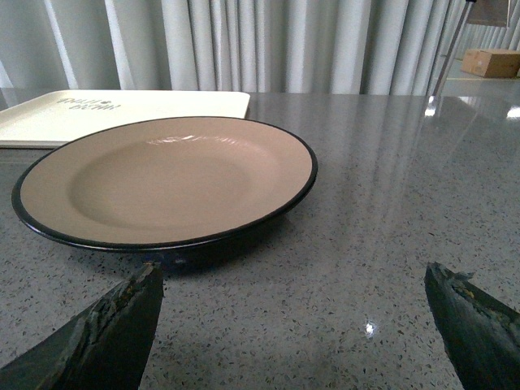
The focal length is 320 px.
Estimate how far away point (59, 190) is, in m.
0.238
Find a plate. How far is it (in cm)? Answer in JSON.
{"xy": [163, 174], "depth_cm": 30.6}
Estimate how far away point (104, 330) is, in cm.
6.9
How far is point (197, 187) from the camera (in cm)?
29.0
